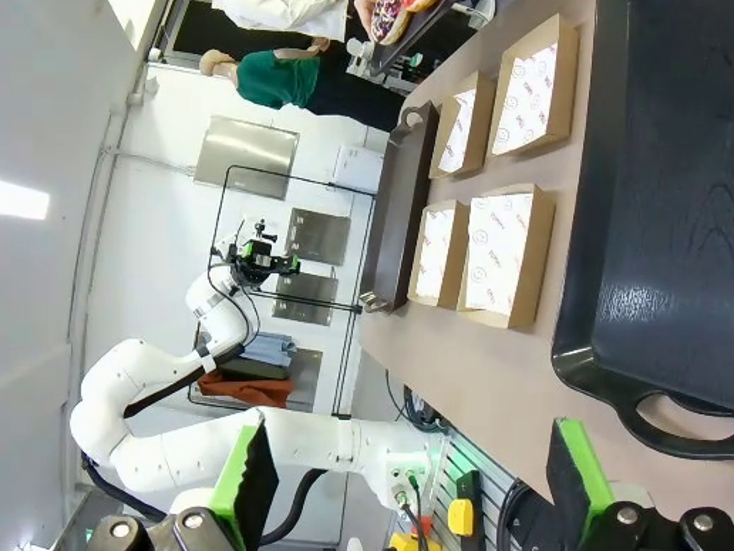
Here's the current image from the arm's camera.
The z-distance from the camera to pixel 73,217 is 3235 mm.
The camera is separated from the black tray at 724,178 by 268 mm.
Between pixel 407,352 and pixel 270,170, the one lying at greater depth is pixel 270,170.
Comparing how far pixel 616,130 and pixel 509,12 are from the camera, the farther is pixel 509,12.
Going straight from pixel 270,170 to the black tray at 724,178 covers 4065 mm.
Along the camera's viewing axis, pixel 494,237 is 547 mm out.
In the real scene, pixel 494,237 and pixel 73,217 are separated by 3504 mm, point to point.
The actual distance between pixel 616,130 and pixel 509,12 is close to 363 mm.
